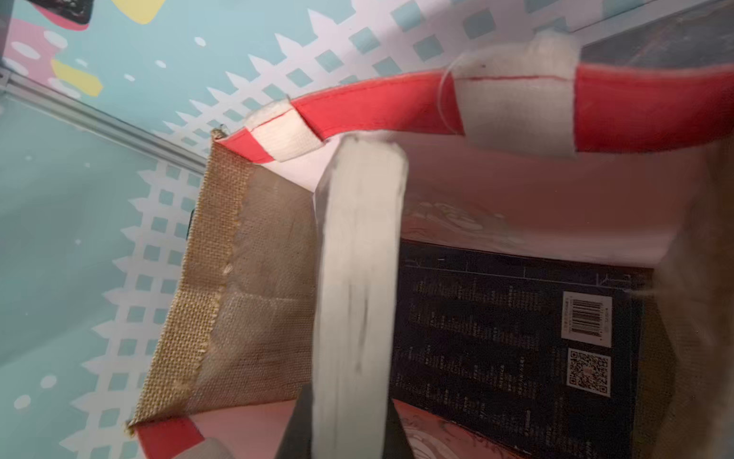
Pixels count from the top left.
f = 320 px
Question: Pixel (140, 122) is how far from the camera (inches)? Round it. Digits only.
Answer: 25

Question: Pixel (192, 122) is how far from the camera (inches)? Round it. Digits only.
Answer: 24

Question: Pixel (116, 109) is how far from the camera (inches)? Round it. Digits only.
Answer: 24

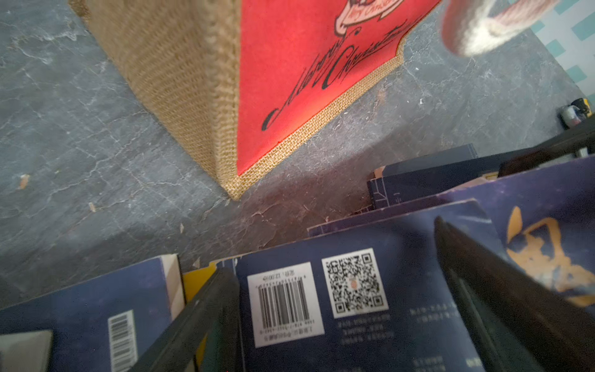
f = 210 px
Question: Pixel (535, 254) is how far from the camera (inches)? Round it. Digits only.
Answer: 4

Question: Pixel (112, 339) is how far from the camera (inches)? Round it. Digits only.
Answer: 3

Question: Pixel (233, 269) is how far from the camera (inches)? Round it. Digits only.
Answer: 4

